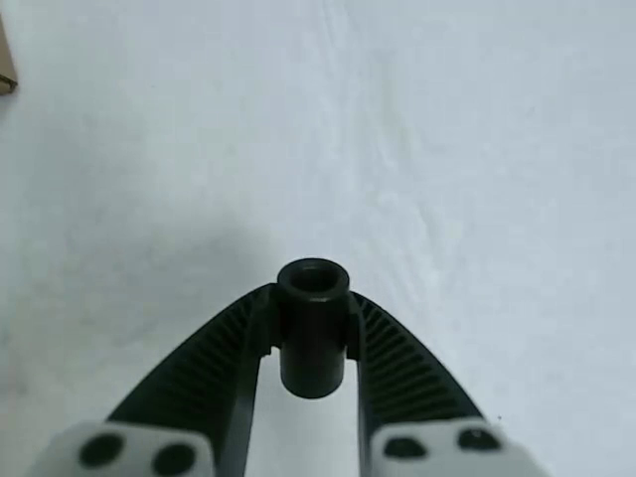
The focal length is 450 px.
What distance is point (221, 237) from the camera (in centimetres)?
18.7

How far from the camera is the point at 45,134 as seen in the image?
19.2 cm

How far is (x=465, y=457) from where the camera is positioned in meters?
0.073

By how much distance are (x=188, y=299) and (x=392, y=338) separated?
0.106 meters

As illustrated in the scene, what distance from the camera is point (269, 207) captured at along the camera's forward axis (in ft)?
0.607

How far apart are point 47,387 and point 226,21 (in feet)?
0.565

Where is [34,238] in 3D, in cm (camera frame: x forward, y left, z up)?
(19.2, 12.5, 0.0)

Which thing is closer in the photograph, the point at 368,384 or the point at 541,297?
the point at 368,384

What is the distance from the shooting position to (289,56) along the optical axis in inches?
7.25

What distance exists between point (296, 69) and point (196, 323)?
4.46 inches

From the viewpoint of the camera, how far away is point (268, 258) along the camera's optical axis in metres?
0.185

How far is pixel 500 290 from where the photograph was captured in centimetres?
17.8

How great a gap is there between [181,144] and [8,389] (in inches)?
5.10

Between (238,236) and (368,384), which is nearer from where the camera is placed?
(368,384)

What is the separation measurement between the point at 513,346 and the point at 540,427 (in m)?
0.033

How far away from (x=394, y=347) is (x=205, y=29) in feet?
0.502

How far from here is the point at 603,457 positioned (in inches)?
6.87

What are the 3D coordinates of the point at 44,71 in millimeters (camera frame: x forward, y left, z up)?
(192, 121, 72)

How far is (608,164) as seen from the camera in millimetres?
174

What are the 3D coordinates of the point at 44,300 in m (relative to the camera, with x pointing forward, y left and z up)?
(0.192, 0.121, -0.026)
